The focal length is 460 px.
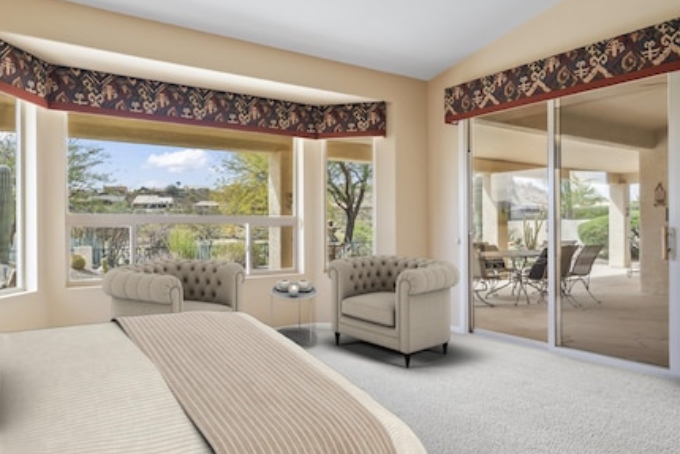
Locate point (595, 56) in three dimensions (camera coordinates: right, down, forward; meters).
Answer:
(2.06, -1.41, 4.08)

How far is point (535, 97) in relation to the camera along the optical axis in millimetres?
4473

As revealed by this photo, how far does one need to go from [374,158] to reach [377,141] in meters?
0.20

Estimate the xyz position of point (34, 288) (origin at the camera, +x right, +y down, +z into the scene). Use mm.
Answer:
(-2709, 546, 3721)

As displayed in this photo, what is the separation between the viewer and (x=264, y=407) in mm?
1339

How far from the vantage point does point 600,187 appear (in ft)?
14.2

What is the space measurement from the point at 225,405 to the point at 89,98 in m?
3.70

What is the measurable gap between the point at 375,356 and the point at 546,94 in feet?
9.21

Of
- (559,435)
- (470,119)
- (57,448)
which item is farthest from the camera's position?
(470,119)

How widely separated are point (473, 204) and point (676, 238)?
5.73 ft

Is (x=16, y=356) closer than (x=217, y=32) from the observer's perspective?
Yes

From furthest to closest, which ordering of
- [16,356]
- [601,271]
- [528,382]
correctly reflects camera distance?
[601,271] > [528,382] > [16,356]

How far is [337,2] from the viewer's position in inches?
152

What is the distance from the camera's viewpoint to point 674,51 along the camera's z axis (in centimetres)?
365

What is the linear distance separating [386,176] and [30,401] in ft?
14.7

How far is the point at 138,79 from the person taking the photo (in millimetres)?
4176

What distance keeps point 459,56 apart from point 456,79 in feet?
0.85

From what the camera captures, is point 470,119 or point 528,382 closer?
point 528,382

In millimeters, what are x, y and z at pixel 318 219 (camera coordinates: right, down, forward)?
(-278, -98, 5397)

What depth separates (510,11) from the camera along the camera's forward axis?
440 cm

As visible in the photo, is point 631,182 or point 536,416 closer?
point 536,416

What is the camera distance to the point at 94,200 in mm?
4191

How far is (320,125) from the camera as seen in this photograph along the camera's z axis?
17.5 ft
